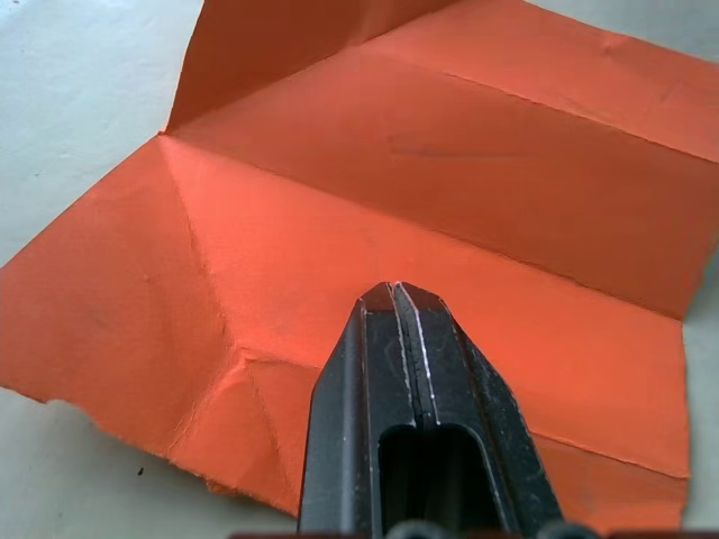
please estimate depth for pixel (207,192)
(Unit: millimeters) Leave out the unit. 111
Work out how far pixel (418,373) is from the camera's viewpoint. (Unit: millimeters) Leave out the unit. 64
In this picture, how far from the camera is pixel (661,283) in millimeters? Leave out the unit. 113
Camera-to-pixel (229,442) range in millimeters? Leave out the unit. 80
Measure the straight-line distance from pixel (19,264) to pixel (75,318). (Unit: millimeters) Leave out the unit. 18
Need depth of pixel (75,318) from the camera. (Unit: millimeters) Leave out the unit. 84
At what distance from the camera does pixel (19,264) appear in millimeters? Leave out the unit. 88
